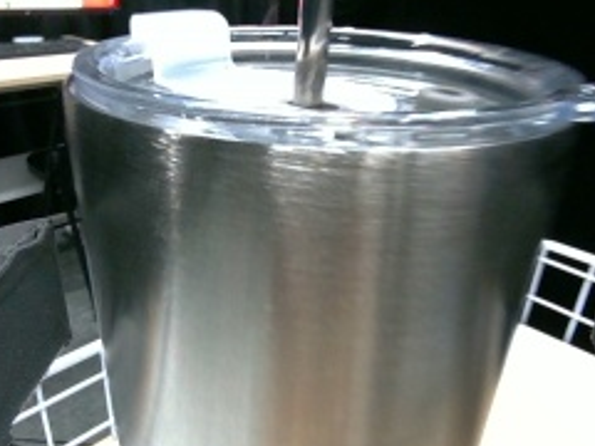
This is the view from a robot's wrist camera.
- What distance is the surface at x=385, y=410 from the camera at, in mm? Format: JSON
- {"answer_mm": 82}
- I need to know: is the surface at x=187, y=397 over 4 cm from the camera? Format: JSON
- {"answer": true}
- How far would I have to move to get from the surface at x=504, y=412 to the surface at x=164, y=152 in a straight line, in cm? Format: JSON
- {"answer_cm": 22.5}
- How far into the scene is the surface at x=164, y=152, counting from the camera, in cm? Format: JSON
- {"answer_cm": 6.9}
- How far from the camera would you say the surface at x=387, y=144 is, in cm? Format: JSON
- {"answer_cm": 6.4}
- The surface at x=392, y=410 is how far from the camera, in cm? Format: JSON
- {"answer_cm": 8.2}
